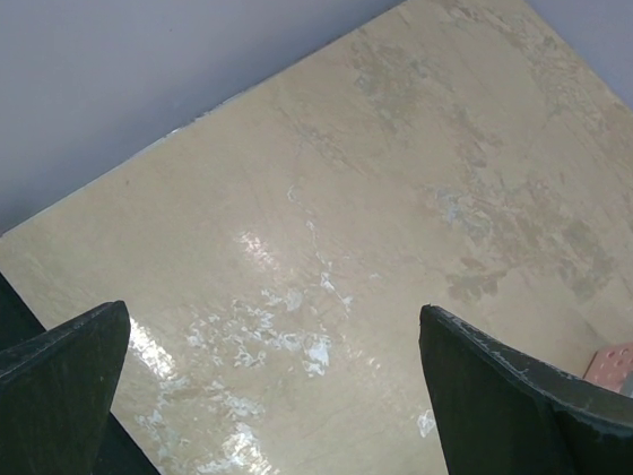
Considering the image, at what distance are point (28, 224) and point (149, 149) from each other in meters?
0.117

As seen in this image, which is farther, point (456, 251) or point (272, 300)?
point (456, 251)

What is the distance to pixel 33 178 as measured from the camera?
0.381 meters

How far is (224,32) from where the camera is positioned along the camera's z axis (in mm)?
415

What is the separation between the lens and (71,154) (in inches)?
15.51

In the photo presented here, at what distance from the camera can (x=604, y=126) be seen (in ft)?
2.078

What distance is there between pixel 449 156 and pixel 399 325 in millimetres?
201

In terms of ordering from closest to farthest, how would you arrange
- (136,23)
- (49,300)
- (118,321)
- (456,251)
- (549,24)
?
(118,321) → (136,23) → (49,300) → (456,251) → (549,24)

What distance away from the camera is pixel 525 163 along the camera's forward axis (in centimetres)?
56.5

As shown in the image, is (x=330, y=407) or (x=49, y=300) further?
(x=330, y=407)

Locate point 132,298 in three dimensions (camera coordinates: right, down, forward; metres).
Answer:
(-0.145, 0.048, 0.379)

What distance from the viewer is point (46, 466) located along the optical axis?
0.097m

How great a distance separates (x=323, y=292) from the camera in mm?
432

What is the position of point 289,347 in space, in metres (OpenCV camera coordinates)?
(-0.023, 0.091, 0.405)

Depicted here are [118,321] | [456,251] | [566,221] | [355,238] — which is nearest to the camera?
[118,321]

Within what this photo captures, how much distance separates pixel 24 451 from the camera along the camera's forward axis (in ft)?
0.292

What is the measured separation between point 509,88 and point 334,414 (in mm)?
443

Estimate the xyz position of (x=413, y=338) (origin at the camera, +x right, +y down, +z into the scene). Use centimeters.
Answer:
(8.7, 9.1, 44.4)

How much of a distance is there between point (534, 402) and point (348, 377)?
0.345 meters

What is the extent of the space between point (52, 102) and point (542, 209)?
489 mm

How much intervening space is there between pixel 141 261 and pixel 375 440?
0.790 feet

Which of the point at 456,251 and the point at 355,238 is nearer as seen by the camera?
the point at 355,238

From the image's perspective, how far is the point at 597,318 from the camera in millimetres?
520
